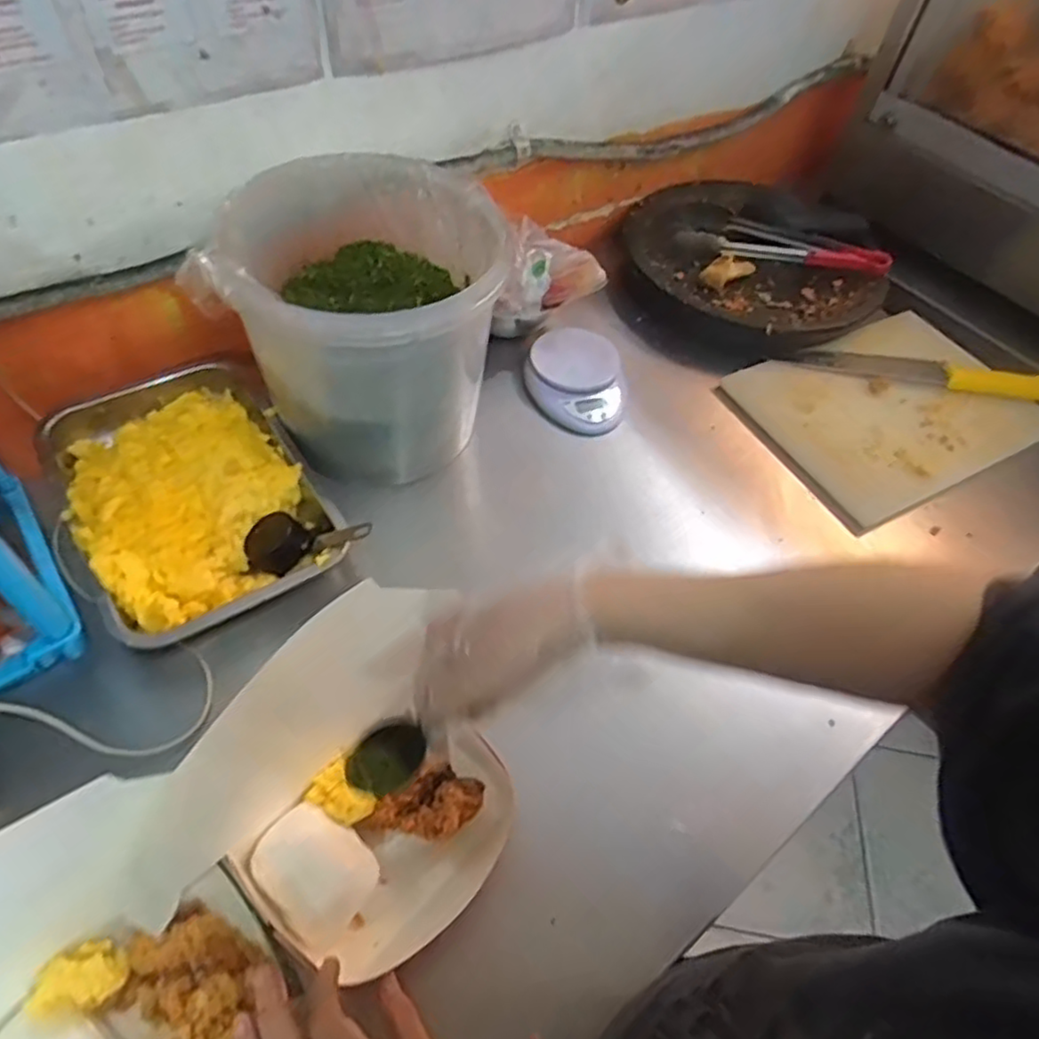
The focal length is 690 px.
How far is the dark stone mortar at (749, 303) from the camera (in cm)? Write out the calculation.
Opposite edges: (620, 224), (877, 313)
Physical span ≈ 38.2 cm
Span in the image = √((877 − 620)² + (313 − 224)²) = 272 px
Distance = focal length × physical span ÷ span in the image = 690 × 38.2 ÷ 272 = 96.9 cm
